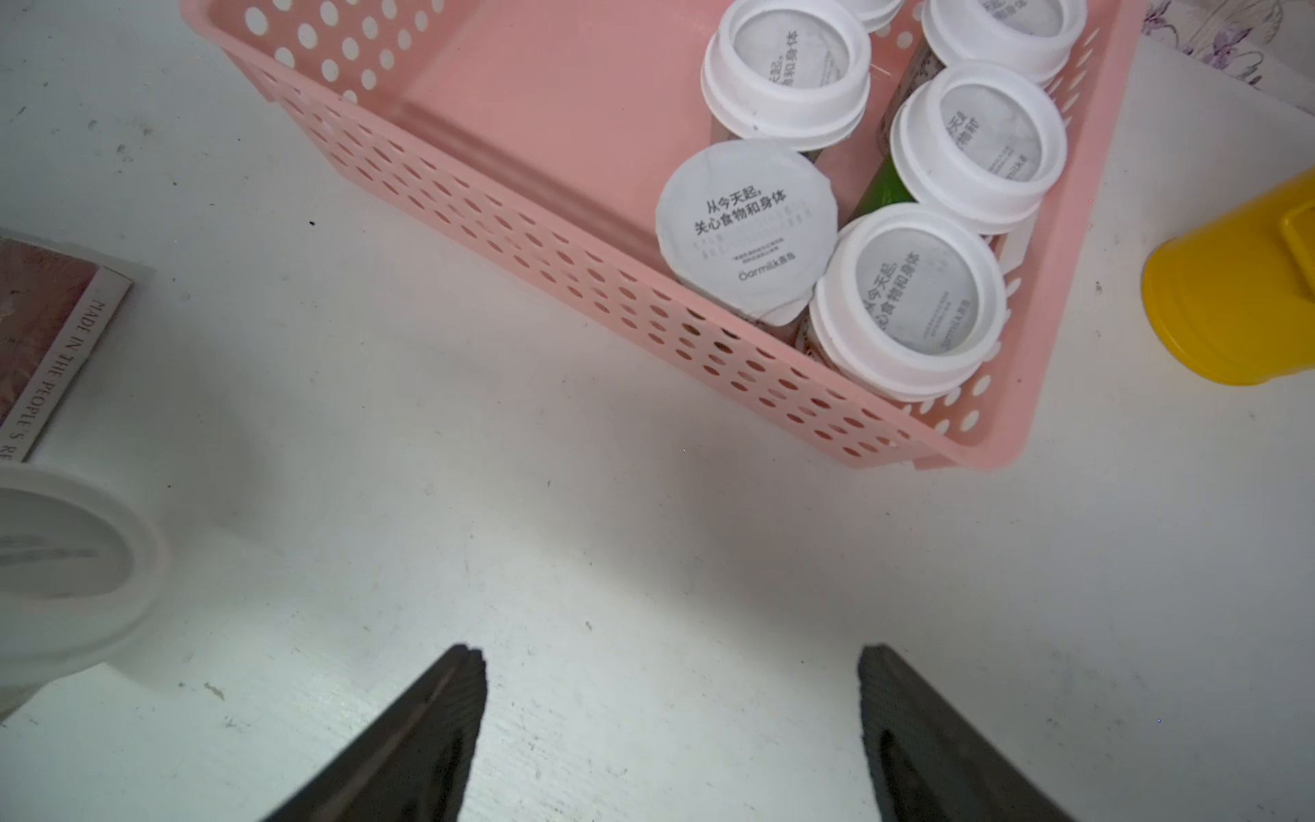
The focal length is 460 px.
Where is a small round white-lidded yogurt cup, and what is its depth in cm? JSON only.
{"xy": [906, 309], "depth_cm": 17.6}
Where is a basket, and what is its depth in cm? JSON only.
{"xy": [518, 118], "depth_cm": 26.6}
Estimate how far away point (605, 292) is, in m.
0.20
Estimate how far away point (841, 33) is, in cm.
19.6
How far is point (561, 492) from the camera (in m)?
0.22
